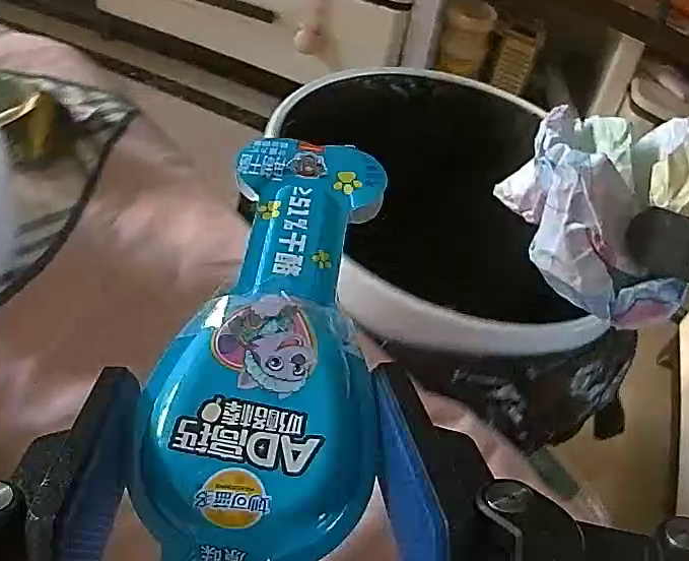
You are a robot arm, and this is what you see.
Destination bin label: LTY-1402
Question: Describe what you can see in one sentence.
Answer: A gripper holds a shiny blue snack packet with a cartoon character on it near an open bin with a white rim and a black liner, while another dark gripper on the right holds crumpled pastel-coloured paper or wrapping.

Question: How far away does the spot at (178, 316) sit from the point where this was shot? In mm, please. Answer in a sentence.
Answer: The camera is 242 millimetres from the spot at (178, 316).

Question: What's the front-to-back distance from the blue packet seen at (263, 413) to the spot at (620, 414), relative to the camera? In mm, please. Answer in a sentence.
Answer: The spot at (620, 414) sits 185 millimetres further back.

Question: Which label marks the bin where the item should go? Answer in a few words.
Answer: LTY-1402

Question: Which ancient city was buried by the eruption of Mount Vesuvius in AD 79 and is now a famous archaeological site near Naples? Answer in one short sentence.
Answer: The city was Pompeii.

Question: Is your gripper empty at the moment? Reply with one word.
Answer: No

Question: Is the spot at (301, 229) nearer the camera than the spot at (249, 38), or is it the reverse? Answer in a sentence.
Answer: The spot at (301, 229) is closer.

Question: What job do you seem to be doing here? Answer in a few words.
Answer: Throwing rubbish into a bin

